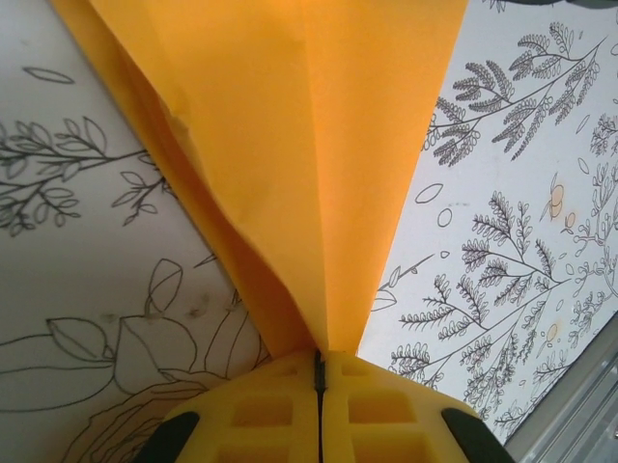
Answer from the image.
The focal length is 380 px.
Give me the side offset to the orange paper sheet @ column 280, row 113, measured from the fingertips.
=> left by 8 mm
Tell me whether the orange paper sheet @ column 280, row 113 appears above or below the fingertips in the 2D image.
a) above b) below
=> a
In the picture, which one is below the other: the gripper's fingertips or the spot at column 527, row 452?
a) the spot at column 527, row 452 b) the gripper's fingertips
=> a
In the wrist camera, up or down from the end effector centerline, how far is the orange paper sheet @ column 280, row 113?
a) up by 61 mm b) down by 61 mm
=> a
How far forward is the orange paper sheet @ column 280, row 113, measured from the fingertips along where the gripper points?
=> 7 mm
